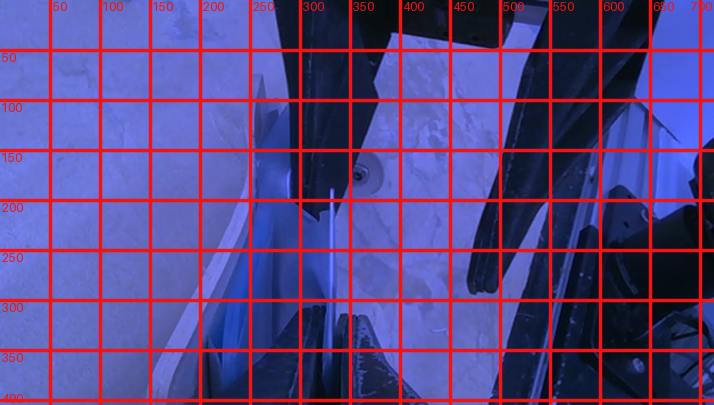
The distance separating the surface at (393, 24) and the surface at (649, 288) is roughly 29.6 centimetres.
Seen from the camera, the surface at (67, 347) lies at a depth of 19.7 centimetres.
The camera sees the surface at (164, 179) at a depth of 25.7 centimetres.
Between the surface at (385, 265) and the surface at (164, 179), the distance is 11.9 centimetres.
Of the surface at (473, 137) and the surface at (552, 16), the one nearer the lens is the surface at (552, 16).
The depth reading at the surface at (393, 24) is 18.9 centimetres.
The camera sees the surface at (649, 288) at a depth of 38.6 centimetres.
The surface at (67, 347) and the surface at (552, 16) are 18.4 centimetres apart.
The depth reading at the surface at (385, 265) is 30.2 centimetres.
